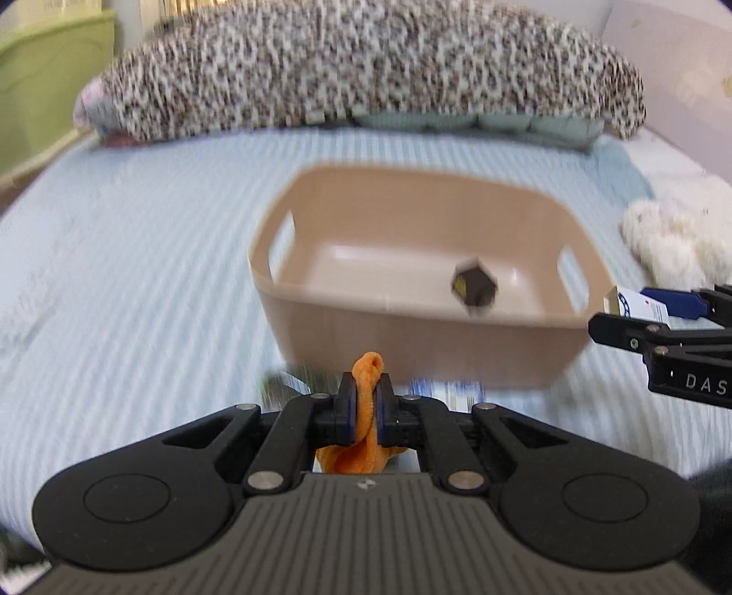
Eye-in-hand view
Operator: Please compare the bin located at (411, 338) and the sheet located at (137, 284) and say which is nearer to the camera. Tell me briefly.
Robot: The bin, it seems.
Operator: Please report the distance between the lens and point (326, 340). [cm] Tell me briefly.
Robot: 24 cm from the camera.
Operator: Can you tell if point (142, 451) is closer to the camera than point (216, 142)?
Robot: yes
